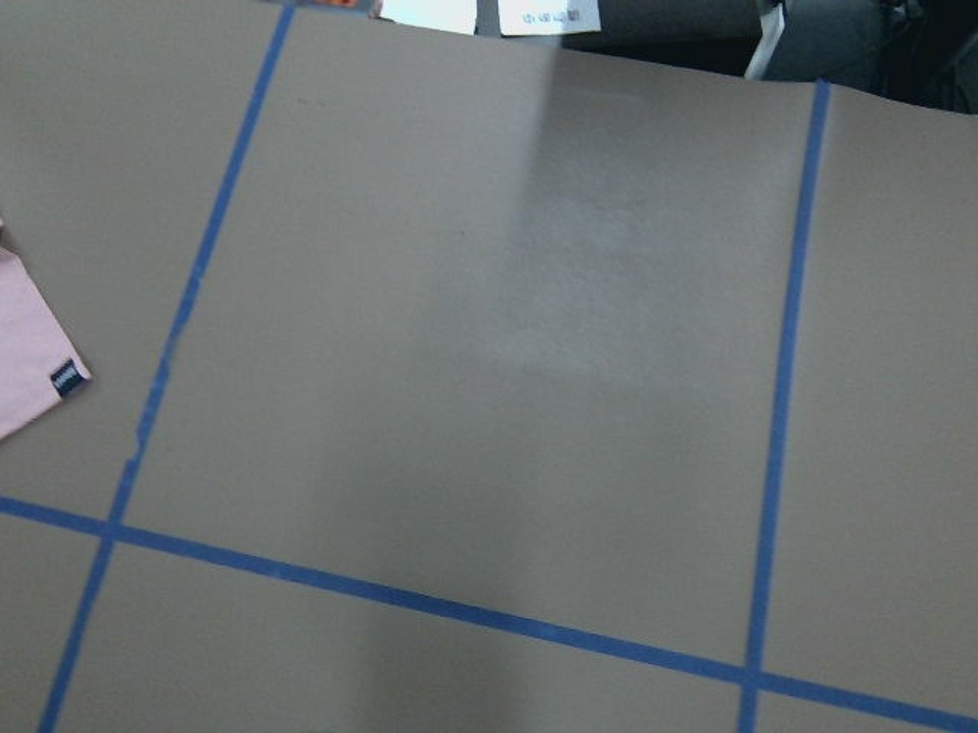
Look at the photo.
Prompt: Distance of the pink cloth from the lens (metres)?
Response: Around 0.479 m.

